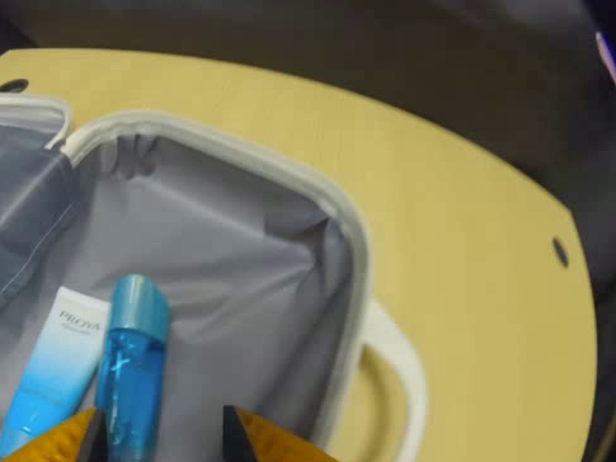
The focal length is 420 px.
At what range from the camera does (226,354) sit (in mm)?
227

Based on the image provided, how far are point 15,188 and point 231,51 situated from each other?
40.9cm

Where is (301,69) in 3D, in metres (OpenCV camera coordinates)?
(0.007, -0.250, 0.517)

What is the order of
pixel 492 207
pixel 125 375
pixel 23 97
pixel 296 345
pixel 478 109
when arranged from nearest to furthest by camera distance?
pixel 125 375
pixel 296 345
pixel 23 97
pixel 492 207
pixel 478 109

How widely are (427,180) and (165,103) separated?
1.015ft

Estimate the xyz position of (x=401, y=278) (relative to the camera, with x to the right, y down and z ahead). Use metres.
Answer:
(0.079, 0.042, 0.322)

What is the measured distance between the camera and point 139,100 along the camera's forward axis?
1.407ft

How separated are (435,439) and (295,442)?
0.187 m

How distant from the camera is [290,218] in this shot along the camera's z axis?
10.73 inches

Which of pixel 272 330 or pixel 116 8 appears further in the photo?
pixel 116 8

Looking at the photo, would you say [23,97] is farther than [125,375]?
Yes

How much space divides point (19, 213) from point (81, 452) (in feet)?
0.562

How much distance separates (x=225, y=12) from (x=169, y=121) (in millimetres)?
307

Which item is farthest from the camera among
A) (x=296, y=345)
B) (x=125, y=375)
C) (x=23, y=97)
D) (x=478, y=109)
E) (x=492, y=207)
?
(x=478, y=109)

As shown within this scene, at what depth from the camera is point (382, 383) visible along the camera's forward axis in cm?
26.4

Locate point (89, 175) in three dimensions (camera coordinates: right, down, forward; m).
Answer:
(-0.151, -0.047, 0.250)

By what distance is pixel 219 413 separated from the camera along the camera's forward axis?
202mm

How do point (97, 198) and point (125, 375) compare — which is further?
point (97, 198)

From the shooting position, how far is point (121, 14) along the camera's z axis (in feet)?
1.544

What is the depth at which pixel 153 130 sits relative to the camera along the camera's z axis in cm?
26.0

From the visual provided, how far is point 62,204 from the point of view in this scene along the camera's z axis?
0.736 feet

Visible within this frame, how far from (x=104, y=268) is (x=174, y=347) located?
0.263 feet

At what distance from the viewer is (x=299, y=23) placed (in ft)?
1.499
